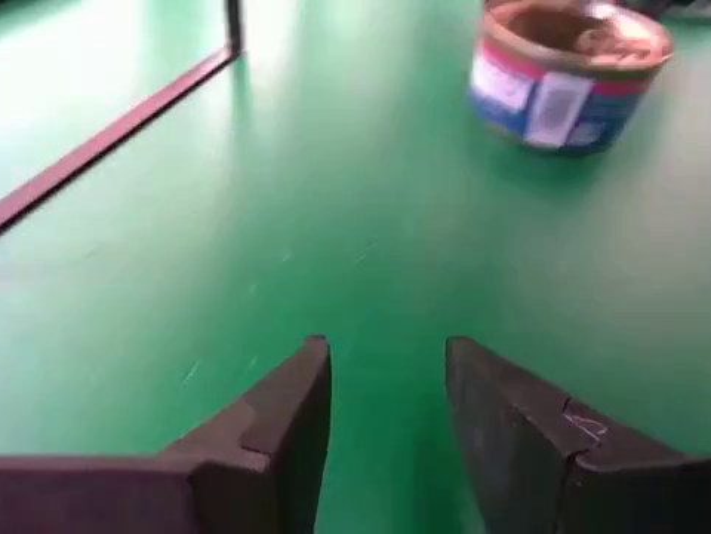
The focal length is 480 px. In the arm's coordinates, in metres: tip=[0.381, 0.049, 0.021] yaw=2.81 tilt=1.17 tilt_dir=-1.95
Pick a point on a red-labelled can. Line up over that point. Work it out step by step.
Red-labelled can: at (565, 74)
Going straight down, the gripper lands at: (374, 420)
Gap right in the image ≈ 0.082 m
Gap up in the image ≈ 0.137 m
Image right, in the arm's axes = (cos(yaw), sin(yaw)) = (cos(2.81), sin(2.81)) = (-0.946, 0.326)
Image up, in the arm's axes = (-sin(yaw), cos(yaw)) = (-0.326, -0.946)
Move = gap right × image right + gap up × image up = 0.082 × (-0.946, 0.326) + 0.137 × (-0.326, -0.946) = (-0.122, -0.103) m
New position = tip + move = (0.381, 0.049) + (-0.122, -0.103) = (0.259, -0.054) m
Length of the move = √((-0.122)² + (-0.103)²) = 0.160 m
Lined up already (within 0.02 m)? 0.160 ≥ 0.02, so no
